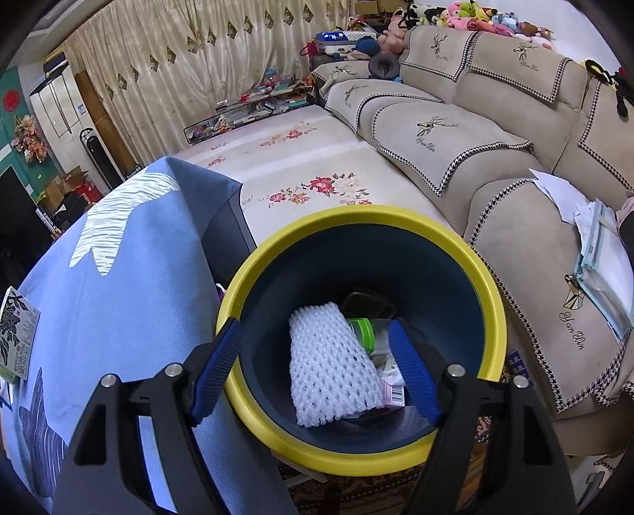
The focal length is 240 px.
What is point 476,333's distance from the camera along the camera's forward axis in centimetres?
16.6

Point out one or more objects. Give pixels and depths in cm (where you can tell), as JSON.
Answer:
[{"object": "white foam net sleeve", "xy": [329, 369]}, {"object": "beige sofa", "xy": [476, 130], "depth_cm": 68.1}, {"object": "yellow-rimmed dark bin", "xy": [357, 222], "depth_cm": 23.8}]

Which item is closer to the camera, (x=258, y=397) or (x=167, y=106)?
(x=258, y=397)

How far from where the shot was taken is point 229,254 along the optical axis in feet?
1.40

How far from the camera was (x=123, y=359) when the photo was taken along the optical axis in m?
0.13

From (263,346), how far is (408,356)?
6.72 inches

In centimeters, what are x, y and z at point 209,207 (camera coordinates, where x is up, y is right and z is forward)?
(8.3, -16.6, 35.4)

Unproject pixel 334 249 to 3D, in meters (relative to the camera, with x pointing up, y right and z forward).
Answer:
(0.011, 0.021, 0.255)

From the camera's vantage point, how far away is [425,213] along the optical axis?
0.85 meters

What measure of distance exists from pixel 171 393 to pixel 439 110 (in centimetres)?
121.7

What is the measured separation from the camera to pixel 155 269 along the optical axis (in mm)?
175

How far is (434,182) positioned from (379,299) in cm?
63.6

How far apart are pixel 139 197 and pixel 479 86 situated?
1.47 m

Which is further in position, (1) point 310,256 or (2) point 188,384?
(1) point 310,256

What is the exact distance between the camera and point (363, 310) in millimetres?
311

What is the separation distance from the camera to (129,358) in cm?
12.7

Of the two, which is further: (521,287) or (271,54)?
(271,54)

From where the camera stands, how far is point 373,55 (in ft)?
4.47
